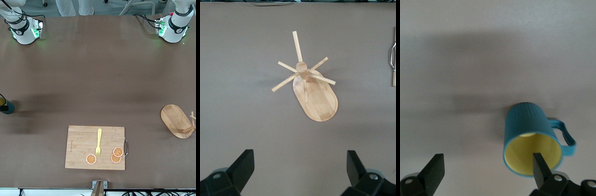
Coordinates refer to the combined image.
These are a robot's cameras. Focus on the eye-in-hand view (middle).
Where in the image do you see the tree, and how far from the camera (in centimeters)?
[319, 98], 62.4 centimeters

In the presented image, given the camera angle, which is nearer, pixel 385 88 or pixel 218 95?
pixel 385 88

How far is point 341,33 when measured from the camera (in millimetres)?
619

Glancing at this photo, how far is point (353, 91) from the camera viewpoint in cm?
62.2

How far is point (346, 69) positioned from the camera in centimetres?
62.2

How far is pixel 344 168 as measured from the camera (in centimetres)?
63.5

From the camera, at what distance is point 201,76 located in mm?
664

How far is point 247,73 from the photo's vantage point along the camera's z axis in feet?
2.135

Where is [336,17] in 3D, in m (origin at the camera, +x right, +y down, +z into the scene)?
(0.152, -0.320, 0.619)

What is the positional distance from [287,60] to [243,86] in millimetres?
206

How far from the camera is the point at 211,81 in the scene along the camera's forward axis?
0.662 meters

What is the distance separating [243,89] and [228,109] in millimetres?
101

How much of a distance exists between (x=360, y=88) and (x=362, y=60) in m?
0.111

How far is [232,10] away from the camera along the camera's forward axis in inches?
25.48

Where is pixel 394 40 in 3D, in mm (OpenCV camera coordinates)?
(384, -230, 603)

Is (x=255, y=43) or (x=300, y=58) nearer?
(x=300, y=58)

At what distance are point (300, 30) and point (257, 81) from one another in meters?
0.267

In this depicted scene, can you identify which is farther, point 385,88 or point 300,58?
point 385,88
